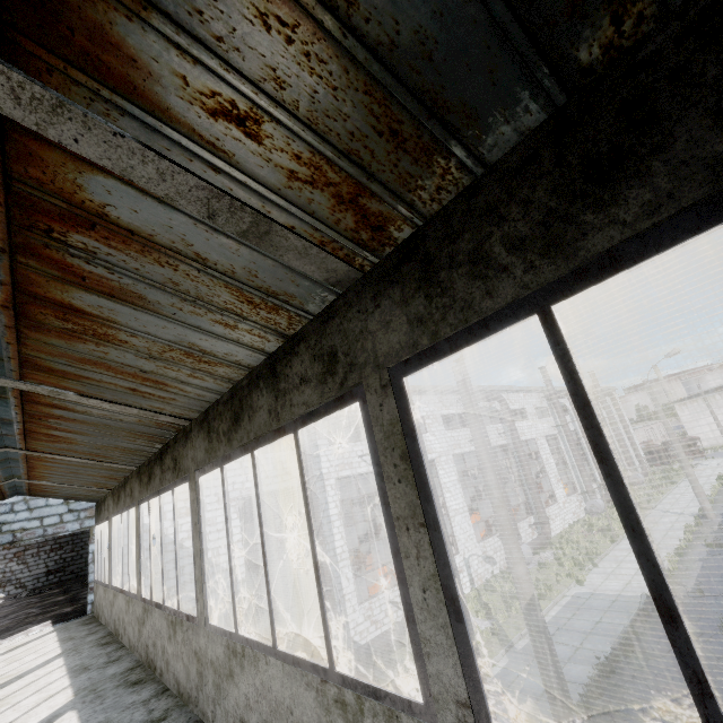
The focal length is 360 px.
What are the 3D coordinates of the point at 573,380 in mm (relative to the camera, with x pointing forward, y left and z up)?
(1197, -702, -62)

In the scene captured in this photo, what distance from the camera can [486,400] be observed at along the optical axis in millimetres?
25234

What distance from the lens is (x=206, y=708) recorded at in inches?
136

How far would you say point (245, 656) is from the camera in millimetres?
2881

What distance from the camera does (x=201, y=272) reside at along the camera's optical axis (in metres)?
2.07

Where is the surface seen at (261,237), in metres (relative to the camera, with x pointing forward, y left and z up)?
(1.81, 0.50, 0.62)

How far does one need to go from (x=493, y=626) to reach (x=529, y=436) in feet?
59.5

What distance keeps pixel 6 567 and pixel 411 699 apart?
1216 inches

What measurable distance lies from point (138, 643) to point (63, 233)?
6.71 m

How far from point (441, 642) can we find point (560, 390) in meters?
41.2

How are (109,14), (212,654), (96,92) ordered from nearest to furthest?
(109,14) → (96,92) → (212,654)

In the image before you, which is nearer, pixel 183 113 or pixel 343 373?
pixel 183 113

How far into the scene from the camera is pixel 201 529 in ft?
12.5

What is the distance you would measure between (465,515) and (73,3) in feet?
76.6

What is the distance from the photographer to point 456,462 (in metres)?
51.4

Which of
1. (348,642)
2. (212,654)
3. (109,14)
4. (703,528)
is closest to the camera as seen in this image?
(109,14)

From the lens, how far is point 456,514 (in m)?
20.6

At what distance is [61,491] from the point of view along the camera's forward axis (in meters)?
9.16

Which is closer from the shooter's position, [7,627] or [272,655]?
[272,655]

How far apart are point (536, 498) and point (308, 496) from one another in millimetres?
26541

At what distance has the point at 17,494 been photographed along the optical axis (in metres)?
9.67

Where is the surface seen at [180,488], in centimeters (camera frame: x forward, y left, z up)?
(1238, 621, -435)

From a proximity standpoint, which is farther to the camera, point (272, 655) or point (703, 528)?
point (703, 528)
